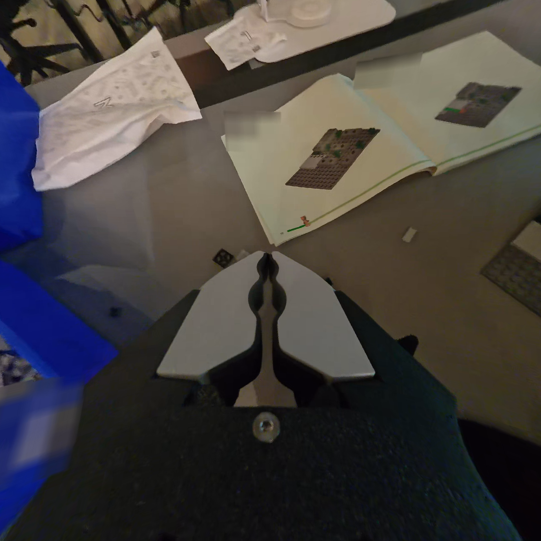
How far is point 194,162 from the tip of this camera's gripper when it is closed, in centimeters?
21.5

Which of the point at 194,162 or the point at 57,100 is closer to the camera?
the point at 194,162

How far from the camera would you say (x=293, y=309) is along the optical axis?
86 millimetres

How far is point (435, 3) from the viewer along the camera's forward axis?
0.346 meters

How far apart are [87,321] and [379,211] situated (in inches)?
12.50

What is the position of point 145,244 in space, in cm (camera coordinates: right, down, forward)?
(-13.9, -2.9, 25.4)

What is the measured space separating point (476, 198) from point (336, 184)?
0.139 meters

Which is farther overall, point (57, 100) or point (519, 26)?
point (57, 100)

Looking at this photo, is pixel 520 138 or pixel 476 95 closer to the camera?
pixel 520 138

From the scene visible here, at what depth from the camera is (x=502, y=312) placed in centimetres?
19.2

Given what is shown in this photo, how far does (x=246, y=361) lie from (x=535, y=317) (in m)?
0.255

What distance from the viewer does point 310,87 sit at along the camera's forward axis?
286 mm

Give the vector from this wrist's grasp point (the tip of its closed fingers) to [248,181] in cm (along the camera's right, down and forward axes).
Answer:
(-2.5, -9.5, 12.4)

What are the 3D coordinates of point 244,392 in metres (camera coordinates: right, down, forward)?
(-0.022, 0.103, 0.191)

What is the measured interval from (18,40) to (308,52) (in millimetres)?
3054

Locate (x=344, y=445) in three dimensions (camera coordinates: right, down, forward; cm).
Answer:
(1.5, 3.6, 4.7)

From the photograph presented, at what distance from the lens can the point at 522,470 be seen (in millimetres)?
146

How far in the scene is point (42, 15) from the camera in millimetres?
2013

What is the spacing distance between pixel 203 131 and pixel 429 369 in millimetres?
367

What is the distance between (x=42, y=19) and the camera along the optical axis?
1996 mm

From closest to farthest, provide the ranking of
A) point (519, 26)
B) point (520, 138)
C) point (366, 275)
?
1. point (366, 275)
2. point (520, 138)
3. point (519, 26)

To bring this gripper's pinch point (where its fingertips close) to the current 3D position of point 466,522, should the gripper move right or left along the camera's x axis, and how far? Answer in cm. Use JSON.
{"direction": "right", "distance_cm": 3.4}

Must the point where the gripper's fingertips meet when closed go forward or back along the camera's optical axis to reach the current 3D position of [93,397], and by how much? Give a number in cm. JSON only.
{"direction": "back", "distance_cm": 8.6}

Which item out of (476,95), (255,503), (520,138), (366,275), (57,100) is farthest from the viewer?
(57,100)

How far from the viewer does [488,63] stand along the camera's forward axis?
0.289 meters

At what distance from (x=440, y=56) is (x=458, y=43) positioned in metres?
0.036

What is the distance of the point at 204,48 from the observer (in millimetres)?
370
